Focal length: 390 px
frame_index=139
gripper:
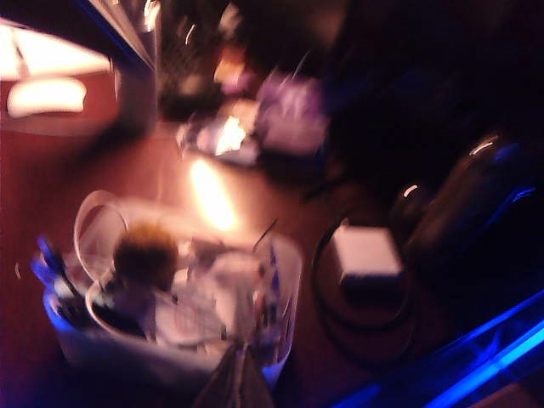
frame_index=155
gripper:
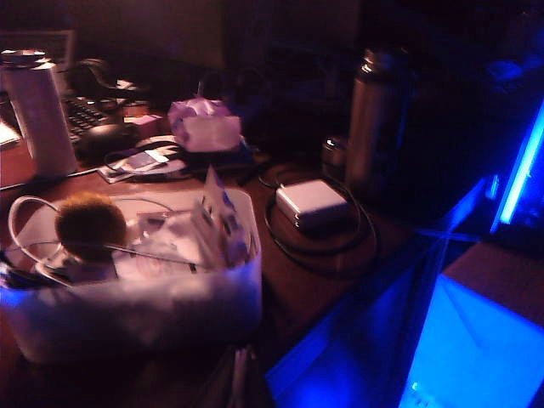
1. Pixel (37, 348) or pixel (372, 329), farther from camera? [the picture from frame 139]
pixel (372, 329)
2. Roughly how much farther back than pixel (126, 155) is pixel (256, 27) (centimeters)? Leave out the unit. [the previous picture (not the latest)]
32.9
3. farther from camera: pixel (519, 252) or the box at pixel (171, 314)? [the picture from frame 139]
pixel (519, 252)
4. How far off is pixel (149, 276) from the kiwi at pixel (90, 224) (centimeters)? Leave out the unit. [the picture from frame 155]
7.3
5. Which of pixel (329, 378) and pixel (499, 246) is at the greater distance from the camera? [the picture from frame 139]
pixel (499, 246)
